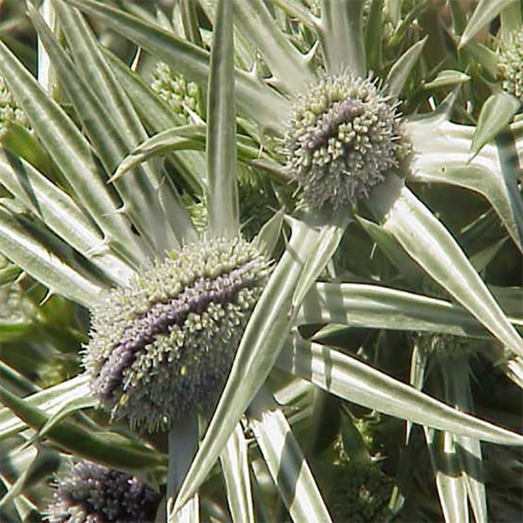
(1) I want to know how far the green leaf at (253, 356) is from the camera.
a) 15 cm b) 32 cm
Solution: a
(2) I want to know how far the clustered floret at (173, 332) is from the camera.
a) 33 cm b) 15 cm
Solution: b
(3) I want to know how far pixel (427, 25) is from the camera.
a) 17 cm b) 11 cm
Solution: a
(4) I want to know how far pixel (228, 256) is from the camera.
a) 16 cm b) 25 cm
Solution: a
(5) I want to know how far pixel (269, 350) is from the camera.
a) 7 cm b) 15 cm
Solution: b
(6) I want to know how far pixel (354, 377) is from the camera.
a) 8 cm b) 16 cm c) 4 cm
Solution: b
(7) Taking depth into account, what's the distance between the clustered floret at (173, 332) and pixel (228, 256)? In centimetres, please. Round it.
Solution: 1 cm
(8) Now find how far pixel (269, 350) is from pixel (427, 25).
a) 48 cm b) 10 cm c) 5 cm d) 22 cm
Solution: c
